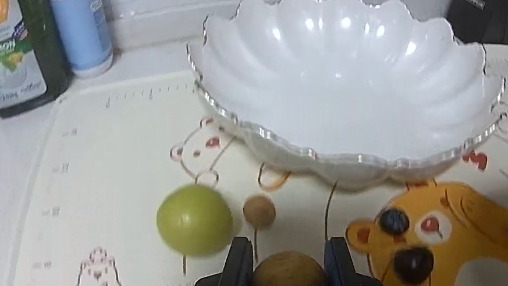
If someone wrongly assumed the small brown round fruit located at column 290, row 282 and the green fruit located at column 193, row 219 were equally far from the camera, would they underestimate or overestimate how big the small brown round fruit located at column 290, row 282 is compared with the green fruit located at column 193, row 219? overestimate
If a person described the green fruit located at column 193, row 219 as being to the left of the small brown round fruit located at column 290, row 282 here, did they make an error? no
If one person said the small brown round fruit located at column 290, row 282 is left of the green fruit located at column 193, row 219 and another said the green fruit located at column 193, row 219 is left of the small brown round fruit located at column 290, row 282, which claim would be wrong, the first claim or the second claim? the first claim
